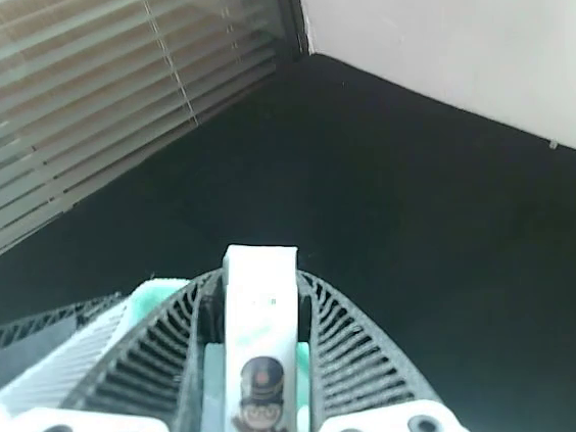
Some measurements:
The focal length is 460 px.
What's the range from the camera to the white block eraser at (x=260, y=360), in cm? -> around 11.2 centimeters
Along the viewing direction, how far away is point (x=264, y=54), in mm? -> around 685 millimeters
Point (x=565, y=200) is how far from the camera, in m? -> around 0.422 meters
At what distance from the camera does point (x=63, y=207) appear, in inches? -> around 23.1 inches
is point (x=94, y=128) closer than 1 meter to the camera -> yes
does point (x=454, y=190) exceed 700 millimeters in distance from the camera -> no
